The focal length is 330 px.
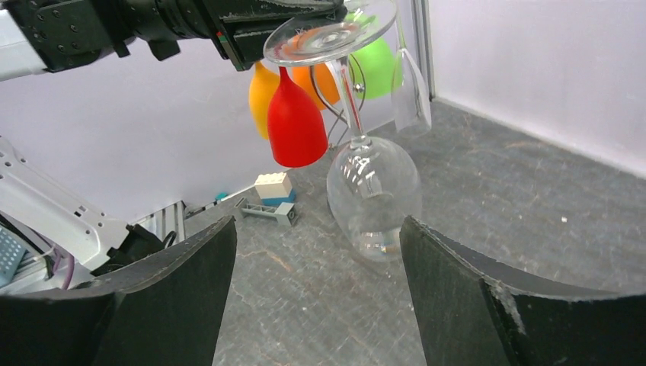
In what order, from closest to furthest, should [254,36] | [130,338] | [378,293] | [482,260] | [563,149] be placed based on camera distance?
[130,338], [482,260], [254,36], [378,293], [563,149]

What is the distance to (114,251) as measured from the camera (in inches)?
17.53

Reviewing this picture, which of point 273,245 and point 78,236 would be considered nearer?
point 78,236

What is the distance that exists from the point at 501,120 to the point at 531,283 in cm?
75.2

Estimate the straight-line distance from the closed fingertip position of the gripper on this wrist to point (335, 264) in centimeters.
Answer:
38.9

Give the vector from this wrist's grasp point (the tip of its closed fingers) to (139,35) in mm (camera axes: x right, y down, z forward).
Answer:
(-154, -144, 130)

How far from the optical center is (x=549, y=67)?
58.7 cm

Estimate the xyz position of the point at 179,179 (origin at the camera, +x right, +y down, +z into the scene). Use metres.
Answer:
(-0.338, -0.011, 0.782)

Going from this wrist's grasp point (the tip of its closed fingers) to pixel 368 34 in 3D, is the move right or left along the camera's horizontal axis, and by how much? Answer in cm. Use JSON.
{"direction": "right", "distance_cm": 2.4}

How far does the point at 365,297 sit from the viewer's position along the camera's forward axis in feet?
1.513

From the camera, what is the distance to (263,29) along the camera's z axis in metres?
0.202

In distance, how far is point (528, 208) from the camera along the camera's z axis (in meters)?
0.506

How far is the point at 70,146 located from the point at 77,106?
8.6 cm

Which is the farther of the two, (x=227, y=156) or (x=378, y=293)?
(x=227, y=156)

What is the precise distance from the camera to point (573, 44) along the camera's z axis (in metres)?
0.534

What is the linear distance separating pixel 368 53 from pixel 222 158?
444 millimetres

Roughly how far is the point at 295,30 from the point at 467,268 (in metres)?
0.152

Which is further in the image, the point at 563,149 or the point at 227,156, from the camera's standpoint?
the point at 227,156

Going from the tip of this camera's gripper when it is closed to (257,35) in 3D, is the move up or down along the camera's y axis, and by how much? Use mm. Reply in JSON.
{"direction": "up", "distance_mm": 110}

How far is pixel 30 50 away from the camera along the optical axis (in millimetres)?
268

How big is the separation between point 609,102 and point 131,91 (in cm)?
85.7

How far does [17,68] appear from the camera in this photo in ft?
0.921

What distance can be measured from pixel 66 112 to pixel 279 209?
0.457 metres

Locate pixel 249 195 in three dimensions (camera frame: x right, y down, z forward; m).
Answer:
(-0.163, 0.026, 0.750)

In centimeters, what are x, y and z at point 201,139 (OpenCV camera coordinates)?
(-27.6, -10.3, 75.7)

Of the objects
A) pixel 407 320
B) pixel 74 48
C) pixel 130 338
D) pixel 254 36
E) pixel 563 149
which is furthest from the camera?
pixel 563 149

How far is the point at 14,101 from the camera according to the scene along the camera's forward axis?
0.595m
